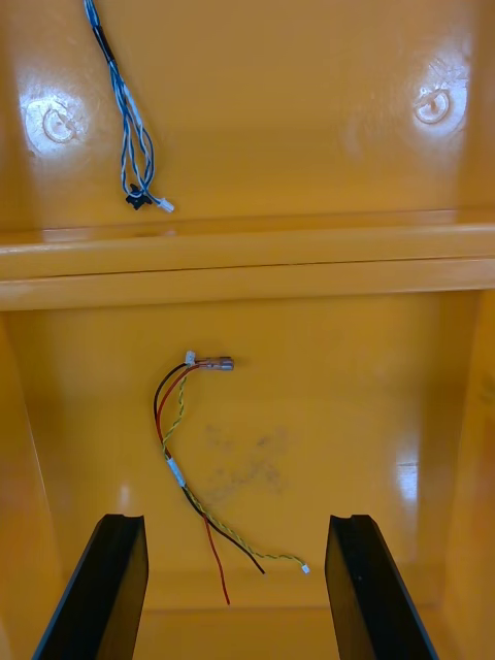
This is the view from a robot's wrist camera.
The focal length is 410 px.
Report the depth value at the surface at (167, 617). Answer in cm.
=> 32
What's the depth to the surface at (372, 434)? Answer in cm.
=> 28
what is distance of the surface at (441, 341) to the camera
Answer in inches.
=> 10
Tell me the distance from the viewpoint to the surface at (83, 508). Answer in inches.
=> 12
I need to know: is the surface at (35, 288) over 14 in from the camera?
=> No
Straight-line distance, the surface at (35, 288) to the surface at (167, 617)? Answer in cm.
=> 29
